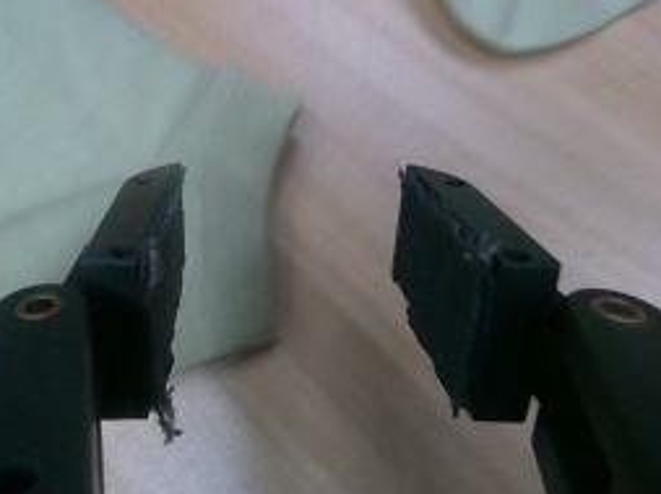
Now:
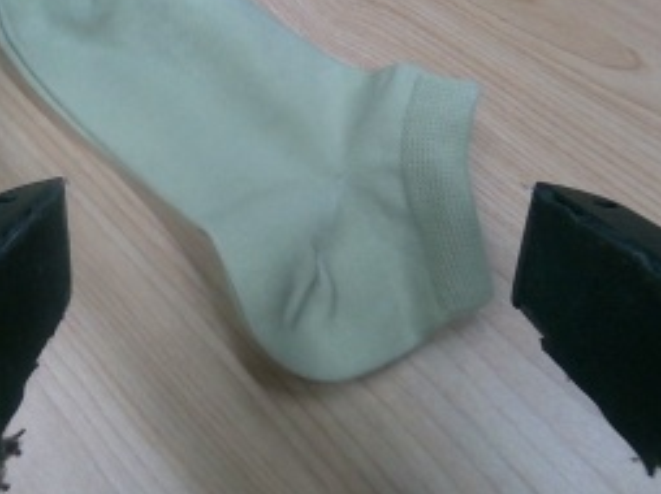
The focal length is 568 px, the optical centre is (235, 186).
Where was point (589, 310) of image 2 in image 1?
on the gripper
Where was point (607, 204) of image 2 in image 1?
on the gripper
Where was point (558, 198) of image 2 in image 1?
on the gripper
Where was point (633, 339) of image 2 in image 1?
on the gripper
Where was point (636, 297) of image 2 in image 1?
on the gripper
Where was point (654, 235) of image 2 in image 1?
on the gripper
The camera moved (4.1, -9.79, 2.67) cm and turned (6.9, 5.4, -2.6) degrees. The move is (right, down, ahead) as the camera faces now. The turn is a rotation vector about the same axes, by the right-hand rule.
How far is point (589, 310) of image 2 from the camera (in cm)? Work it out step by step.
In image 1: it moves with the camera, so can't triangulate
Estimated depth ≈ 7.9 cm
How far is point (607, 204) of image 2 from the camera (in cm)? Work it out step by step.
In image 1: it moves with the camera, so can't triangulate
Estimated depth ≈ 8.5 cm
